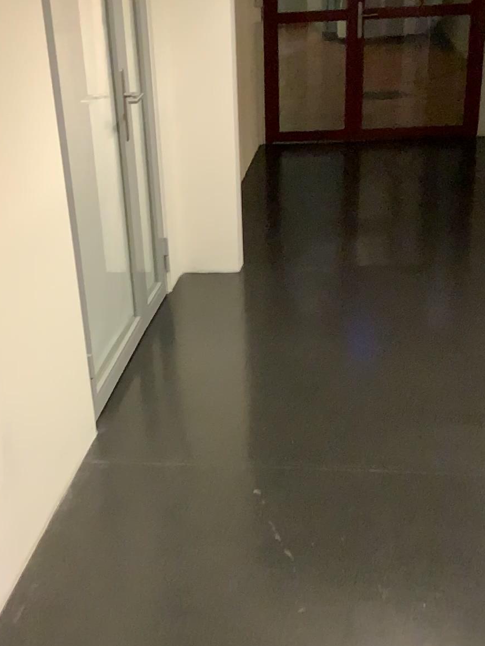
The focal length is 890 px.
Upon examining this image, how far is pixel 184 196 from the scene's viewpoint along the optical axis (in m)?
4.57

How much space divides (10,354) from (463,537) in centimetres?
138

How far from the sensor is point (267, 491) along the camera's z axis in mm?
2784

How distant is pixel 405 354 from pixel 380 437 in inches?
28.0

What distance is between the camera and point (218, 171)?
182 inches

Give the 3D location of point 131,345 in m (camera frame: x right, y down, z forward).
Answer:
(-0.49, 0.10, 3.86)

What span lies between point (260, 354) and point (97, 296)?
0.75 meters

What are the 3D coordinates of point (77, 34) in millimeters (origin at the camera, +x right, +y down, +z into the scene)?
(-594, -1034, 3208)

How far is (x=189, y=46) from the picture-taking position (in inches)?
170

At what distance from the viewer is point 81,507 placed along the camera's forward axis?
272 centimetres

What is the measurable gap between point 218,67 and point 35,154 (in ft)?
6.74

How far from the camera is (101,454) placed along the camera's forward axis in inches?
119

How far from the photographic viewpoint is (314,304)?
4.27 metres

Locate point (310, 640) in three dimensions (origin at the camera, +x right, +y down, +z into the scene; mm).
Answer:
(166, 784, 2154)

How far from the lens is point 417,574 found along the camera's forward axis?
7.83ft

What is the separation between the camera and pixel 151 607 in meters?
2.28
